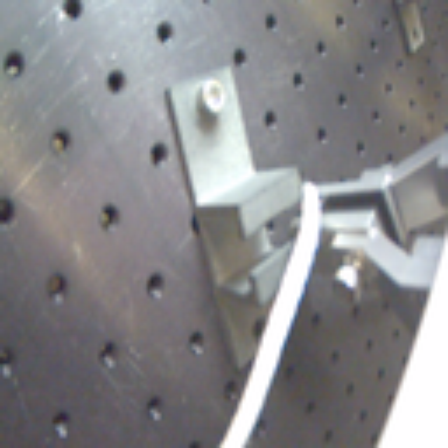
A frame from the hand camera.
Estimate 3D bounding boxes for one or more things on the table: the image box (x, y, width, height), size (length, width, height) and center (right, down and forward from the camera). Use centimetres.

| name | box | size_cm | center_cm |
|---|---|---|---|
| silver metal bracket | [168, 70, 133, 298] | [8.4, 2.8, 2.8] | [0.9, -0.1, 13.1] |

